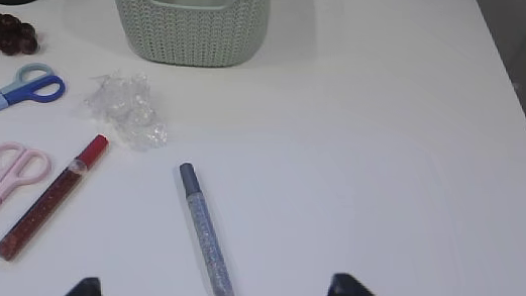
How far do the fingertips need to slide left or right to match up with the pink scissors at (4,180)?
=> left by 0.163 metres
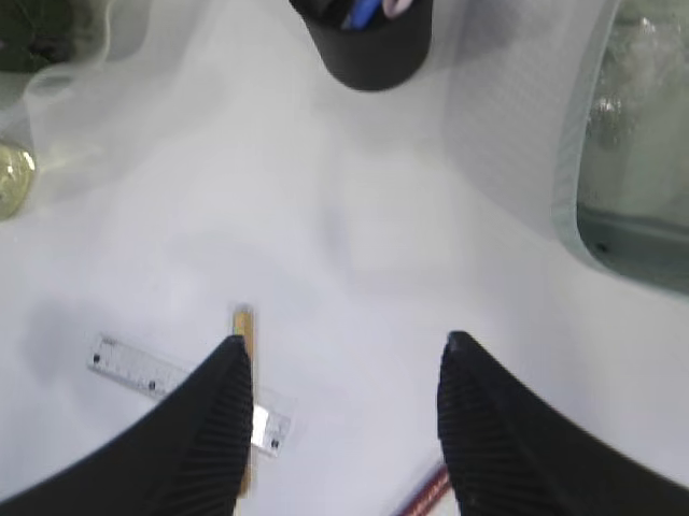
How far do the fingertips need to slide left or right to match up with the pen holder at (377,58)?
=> right by 0.025 metres
